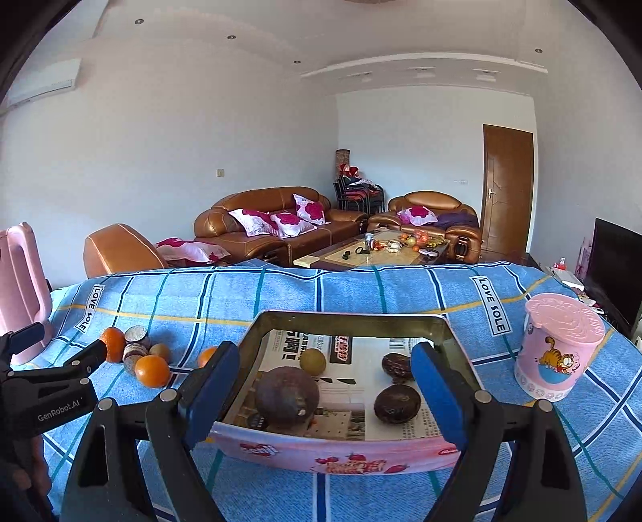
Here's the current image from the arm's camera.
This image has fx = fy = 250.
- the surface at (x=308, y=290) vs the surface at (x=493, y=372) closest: The surface at (x=493, y=372)
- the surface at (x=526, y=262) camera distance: 291cm
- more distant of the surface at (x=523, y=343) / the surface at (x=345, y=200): The surface at (x=345, y=200)
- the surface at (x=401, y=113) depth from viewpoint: 341cm
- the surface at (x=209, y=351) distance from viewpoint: 22cm
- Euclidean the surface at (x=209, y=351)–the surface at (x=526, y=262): 427cm
